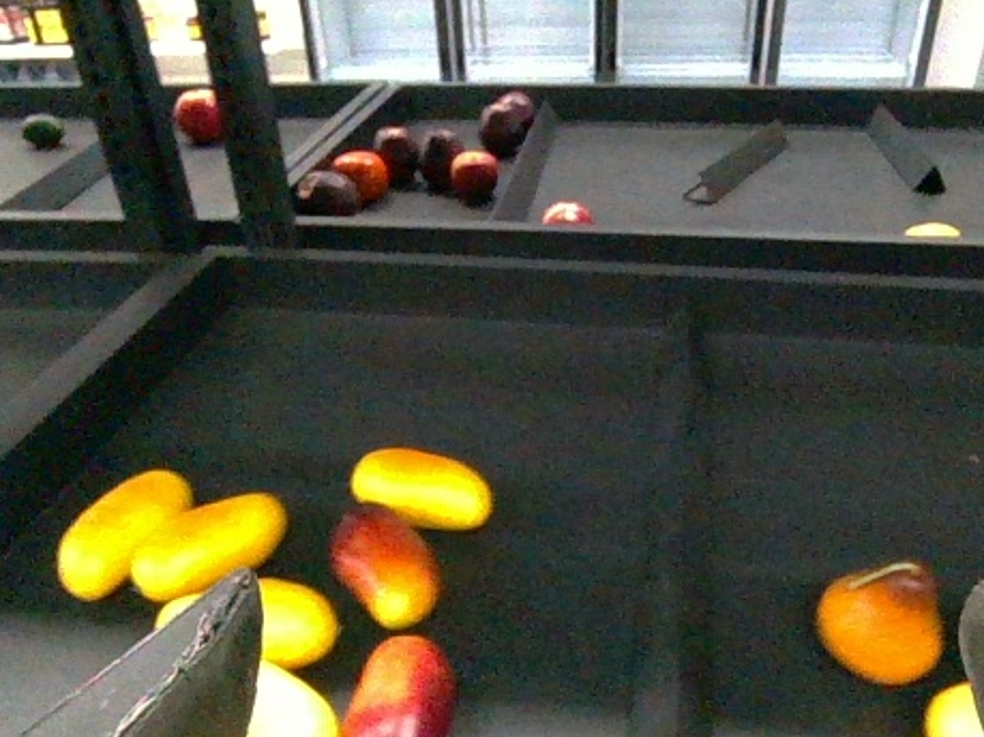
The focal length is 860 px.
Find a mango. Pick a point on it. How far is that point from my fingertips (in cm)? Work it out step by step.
Where the fingertips would meet: at (607, 606), depth: about 10.0 cm
Mango: at (200, 545), depth: about 63.2 cm
Forward = object depth - fingertip depth = 63.2 - 10.0 = 53.2 cm
Right of the fingertips: about -26.0 cm
Down from the fingertips: about 7.4 cm
Distance = sqrt(forward^2 + right^2 + down^2) = sqrt(53.2^2 + (-26.0)^2 + 7.4^2) = 59.7 cm
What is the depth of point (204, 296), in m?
0.97
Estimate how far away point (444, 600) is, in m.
0.63
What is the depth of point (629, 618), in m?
0.61
